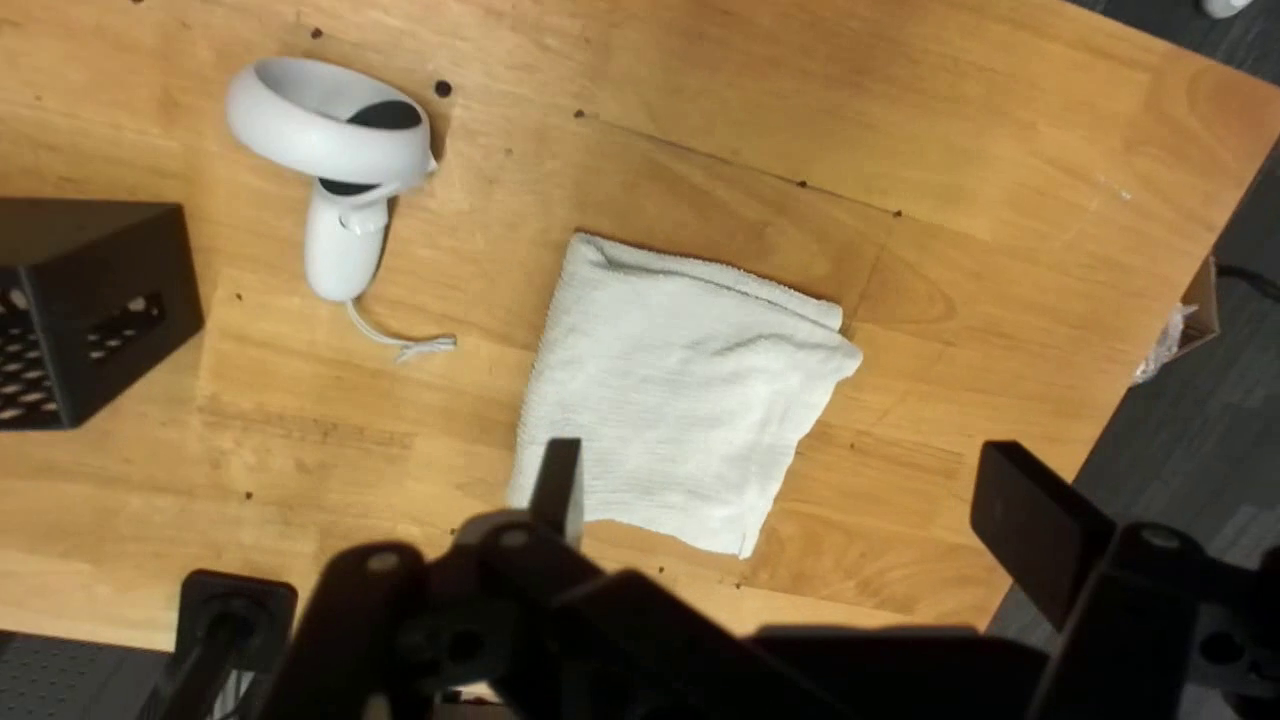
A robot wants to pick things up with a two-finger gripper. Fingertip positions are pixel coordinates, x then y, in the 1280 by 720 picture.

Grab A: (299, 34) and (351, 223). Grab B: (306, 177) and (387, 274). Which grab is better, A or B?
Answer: A

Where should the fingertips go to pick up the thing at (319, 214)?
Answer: [[286, 226], [408, 229]]

